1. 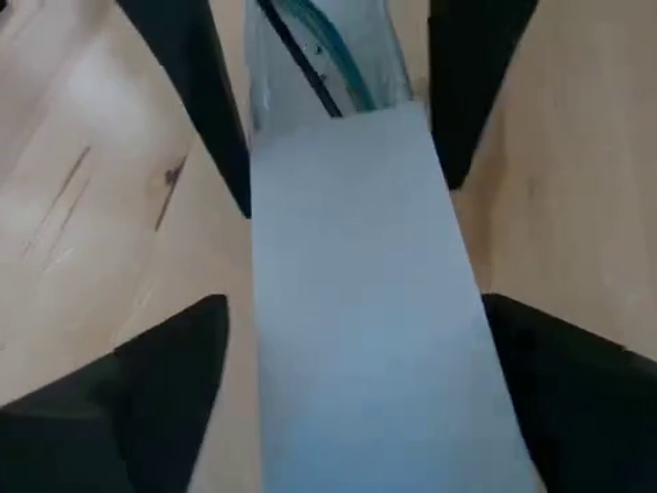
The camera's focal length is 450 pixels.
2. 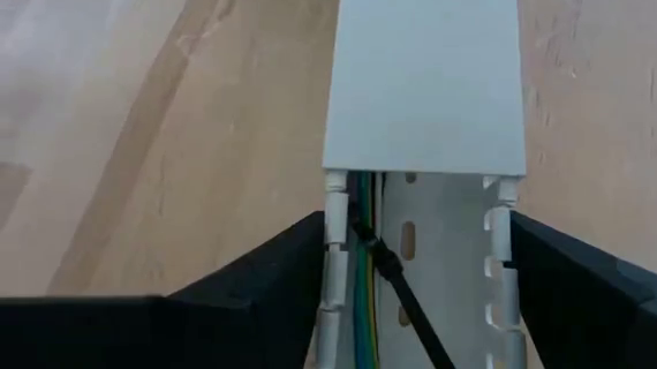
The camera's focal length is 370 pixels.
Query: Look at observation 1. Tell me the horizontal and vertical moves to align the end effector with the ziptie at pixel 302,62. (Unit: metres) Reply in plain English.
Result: The planar move that aligns the end effector with the ziptie at pixel 302,62 is 0.015 m left and 0.060 m up.
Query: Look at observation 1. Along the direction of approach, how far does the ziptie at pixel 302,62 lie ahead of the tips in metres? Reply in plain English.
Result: Along the gripper's pointing direction, the ziptie at pixel 302,62 lies ahead of the fingertips by 0.038 m.
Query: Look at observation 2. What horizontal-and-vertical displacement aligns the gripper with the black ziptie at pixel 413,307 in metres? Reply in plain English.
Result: Lining the jaws up with the black ziptie at pixel 413,307 requires a translation of 0.003 m right and 0.030 m down.
